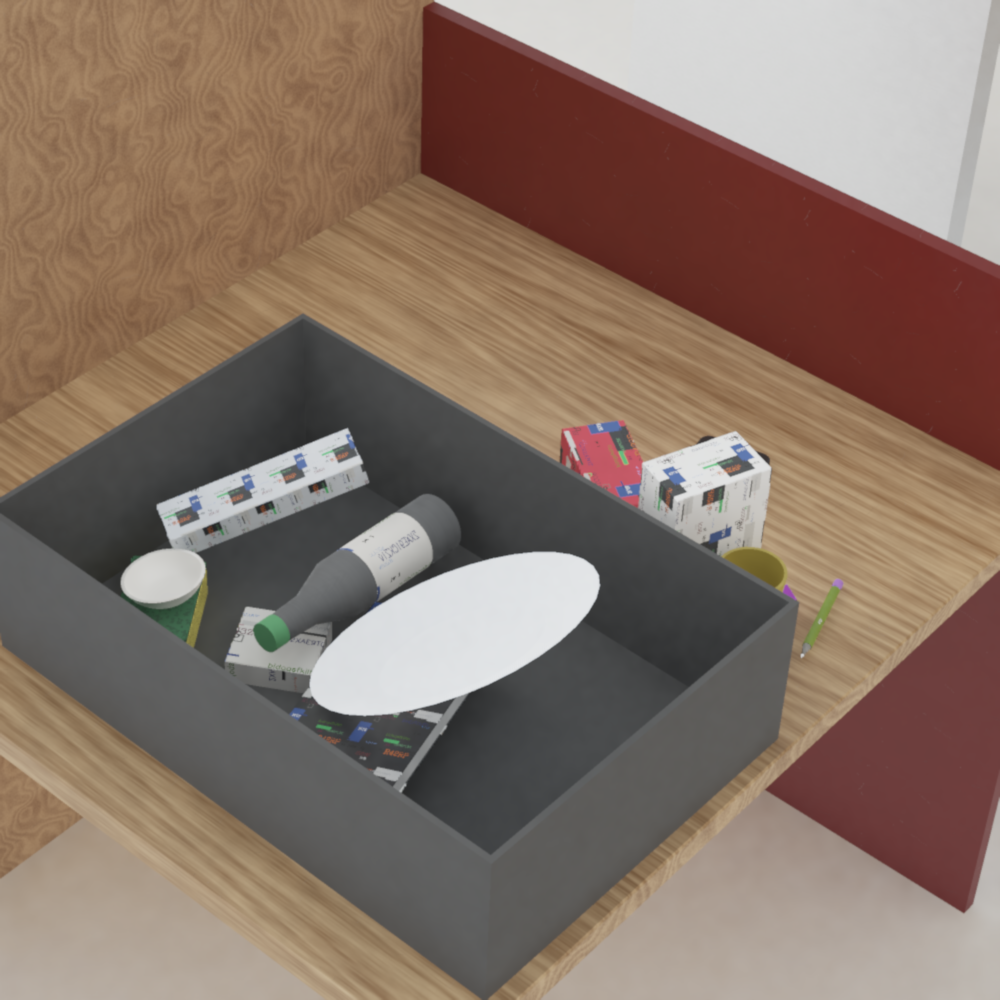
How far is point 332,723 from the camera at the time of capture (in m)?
2.141

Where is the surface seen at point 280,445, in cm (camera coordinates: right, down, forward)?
(-22.1, -5.5, 243.6)

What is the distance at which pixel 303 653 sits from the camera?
2.215 meters

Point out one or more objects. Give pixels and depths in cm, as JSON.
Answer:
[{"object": "pen", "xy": [821, 616], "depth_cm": 230.5}, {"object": "plate", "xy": [454, 633], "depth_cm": 207.0}]

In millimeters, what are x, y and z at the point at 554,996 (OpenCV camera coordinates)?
(62, 566, 2764)

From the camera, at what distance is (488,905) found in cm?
188.3

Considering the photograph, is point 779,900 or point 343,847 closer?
point 343,847

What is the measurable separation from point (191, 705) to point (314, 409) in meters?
0.465

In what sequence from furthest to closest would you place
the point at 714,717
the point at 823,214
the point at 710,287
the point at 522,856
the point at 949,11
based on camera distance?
the point at 949,11, the point at 710,287, the point at 823,214, the point at 714,717, the point at 522,856

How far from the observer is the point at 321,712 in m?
2.157

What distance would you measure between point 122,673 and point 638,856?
475 mm

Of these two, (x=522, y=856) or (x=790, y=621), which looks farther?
(x=790, y=621)

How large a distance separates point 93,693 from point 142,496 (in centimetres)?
22.1

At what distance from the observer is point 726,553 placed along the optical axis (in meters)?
2.239

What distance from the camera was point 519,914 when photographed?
6.345 feet

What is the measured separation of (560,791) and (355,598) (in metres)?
0.262

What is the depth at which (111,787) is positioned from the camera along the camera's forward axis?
6.965 ft

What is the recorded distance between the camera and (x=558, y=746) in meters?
2.174
